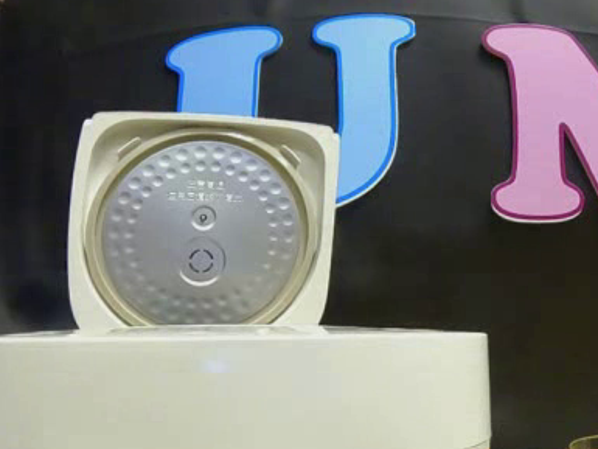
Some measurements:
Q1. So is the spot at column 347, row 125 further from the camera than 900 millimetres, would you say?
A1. No.

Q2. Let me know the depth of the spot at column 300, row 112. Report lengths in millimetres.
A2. About 621 millimetres.

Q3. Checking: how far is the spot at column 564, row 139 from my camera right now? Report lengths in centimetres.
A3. About 55.2 centimetres.

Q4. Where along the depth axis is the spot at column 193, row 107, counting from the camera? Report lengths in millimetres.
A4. About 647 millimetres.

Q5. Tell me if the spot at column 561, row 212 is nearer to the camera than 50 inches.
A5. Yes.

